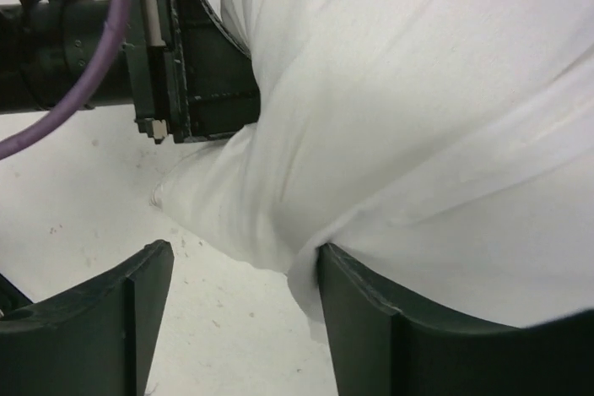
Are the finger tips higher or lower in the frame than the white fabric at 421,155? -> The finger tips are lower in the frame.
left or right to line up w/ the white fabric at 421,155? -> It's right for the white fabric at 421,155.
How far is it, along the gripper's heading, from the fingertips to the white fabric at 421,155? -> Roughly 7 millimeters ahead of the tips.
